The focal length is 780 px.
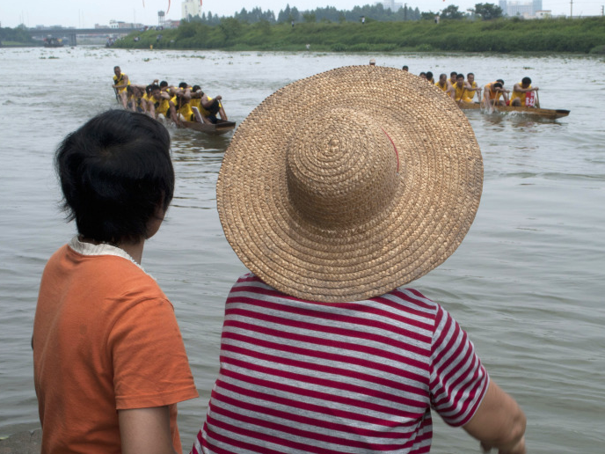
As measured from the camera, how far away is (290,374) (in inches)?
52.4

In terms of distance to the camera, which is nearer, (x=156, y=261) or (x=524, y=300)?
(x=524, y=300)

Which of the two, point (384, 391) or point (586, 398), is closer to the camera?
point (384, 391)

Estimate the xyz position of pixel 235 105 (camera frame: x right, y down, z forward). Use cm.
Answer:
(-205, -373, 2414)

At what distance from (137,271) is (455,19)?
77482mm

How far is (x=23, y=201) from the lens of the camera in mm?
10017

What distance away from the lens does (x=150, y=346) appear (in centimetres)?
146

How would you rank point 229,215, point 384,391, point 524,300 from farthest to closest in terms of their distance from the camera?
point 524,300 → point 229,215 → point 384,391

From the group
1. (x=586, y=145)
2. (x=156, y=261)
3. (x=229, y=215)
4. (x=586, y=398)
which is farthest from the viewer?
(x=586, y=145)

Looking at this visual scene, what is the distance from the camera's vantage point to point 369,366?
4.23ft

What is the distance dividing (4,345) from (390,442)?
4583 mm

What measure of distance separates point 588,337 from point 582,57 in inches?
1895

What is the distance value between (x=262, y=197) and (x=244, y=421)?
44cm

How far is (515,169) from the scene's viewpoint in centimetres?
1221

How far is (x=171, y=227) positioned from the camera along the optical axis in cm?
868

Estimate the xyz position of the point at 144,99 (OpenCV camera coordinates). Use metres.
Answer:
(-3.89, -3.13, 19.57)

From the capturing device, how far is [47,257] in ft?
23.7

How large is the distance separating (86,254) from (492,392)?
0.84m

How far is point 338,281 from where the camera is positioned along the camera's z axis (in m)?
1.38

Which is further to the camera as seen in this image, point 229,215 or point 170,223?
point 170,223

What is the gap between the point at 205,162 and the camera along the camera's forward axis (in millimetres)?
13836

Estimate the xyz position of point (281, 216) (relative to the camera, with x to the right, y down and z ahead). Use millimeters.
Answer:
(-39, -21, 1502)

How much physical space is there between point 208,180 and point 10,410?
7721 mm
